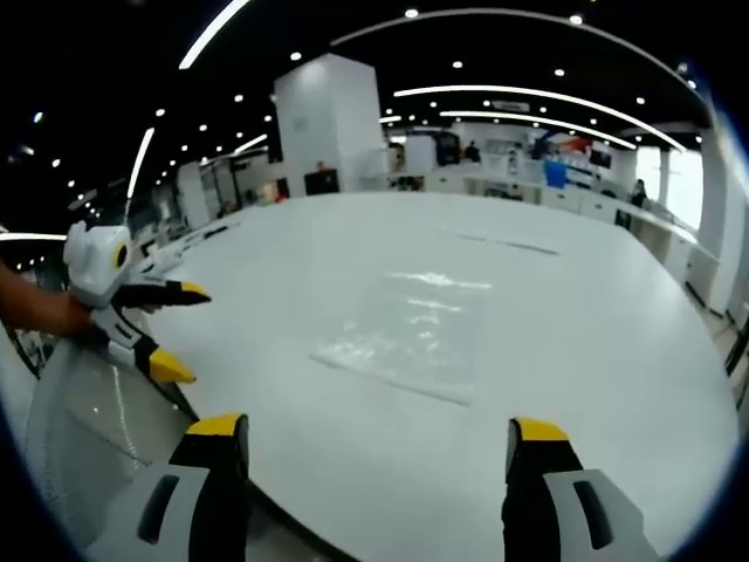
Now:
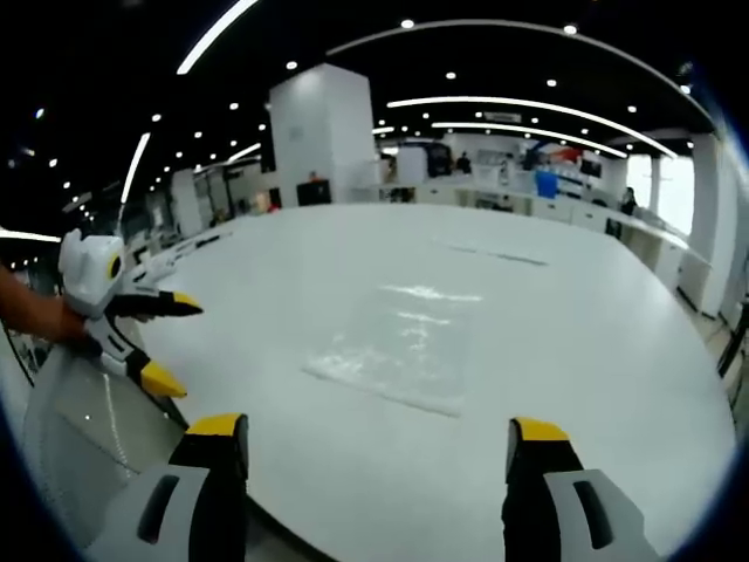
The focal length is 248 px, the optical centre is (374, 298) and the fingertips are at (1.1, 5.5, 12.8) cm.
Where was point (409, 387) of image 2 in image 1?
[418, 374]
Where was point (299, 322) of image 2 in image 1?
[308, 310]
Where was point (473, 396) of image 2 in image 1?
[483, 384]
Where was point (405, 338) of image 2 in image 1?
[415, 326]
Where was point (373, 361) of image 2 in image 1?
[384, 348]
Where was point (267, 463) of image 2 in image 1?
[272, 453]
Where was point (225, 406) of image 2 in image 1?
[232, 397]
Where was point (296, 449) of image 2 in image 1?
[303, 438]
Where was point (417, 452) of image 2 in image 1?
[426, 441]
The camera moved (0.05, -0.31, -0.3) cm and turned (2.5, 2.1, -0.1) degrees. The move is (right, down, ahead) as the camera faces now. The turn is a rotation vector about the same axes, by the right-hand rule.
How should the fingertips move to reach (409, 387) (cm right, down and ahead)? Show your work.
Same point in image 1: (418, 374)
Lens distortion: small
Corrected for the turn = (418, 374) rotated by (-2.5, -2.1, 0.1) degrees = (409, 386)
Shift in y = 386 - 387 = -1 px, too small to triangulate
Depth ≈ 22.7 cm
Right of the camera ≈ 3.3 cm
Down from the camera ≈ 8.6 cm
From the fingertips = (right, down, depth) - fingertips = (3.3, 8.6, 22.7) - (1.1, 5.5, 12.8) = (2.2, 3.1, 9.9) cm
Between the fingers? no
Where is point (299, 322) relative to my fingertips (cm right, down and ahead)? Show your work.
Same point in image 1: (308, 310)
Lens distortion: small
Corrected for the turn = (308, 310) rotated by (-2.5, -2.1, 0.1) degrees = (298, 321)
Shift in x = 298 - 299 = -1 px, too small to triangulate
Depth ≈ 33.9 cm
Right of the camera ≈ -10.7 cm
Down from the camera ≈ 3.4 cm
From the fingertips = (right, down, depth) - fingertips = (-10.7, 3.4, 33.9) - (1.1, 5.5, 12.8) = (-11.8, -2.1, 21.1) cm
Between the fingers? no
